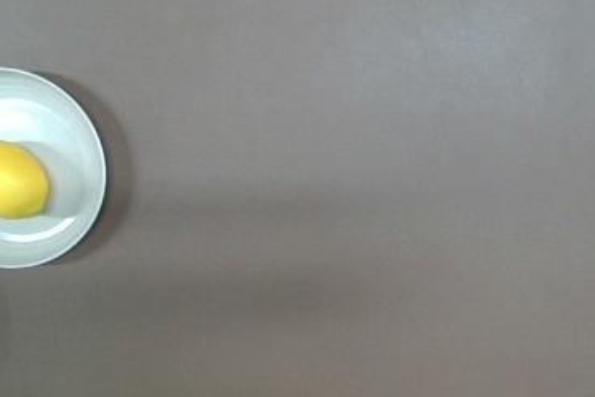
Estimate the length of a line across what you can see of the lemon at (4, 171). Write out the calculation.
Physical span: about 7.3 cm
Edge pixels: (4, 140), (4, 217)
Span in pixels = 217 - 140 = 77 px
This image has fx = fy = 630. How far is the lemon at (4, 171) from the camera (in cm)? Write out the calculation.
Depth = focal length * physical span / span in pixels = 630 * 7.3 / 77 = 59.7 cm
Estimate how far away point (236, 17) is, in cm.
62.5
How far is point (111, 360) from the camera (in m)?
0.671
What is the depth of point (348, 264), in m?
0.661
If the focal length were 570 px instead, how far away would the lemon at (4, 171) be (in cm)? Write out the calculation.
Depth = focal length * physical span / span in pixels = 570 * 7.3 / 77 = 54.0 cm
